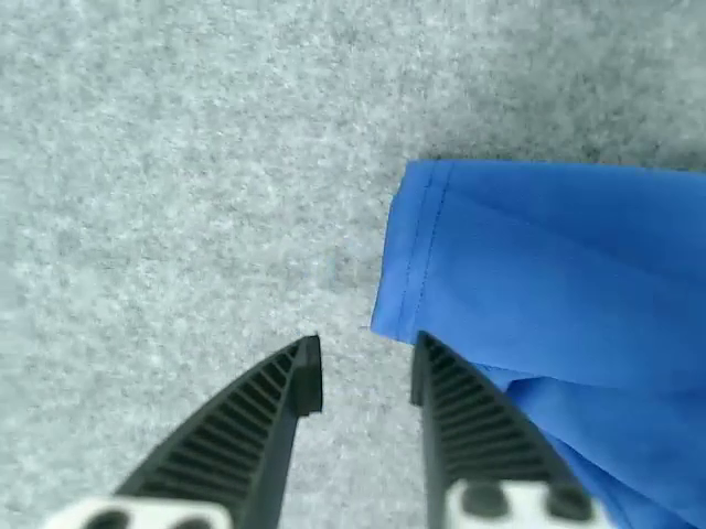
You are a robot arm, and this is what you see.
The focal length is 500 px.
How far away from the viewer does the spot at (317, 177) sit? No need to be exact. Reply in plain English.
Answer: The distance between the camera and the spot at (317, 177) comes out to 22 cm.
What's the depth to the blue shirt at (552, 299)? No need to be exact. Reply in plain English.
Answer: The blue shirt at (552, 299) sits 17 cm from the camera.
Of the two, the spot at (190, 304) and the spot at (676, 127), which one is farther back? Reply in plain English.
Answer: Of the spot at (190, 304) and the spot at (676, 127), the one sitting further away is the spot at (190, 304).
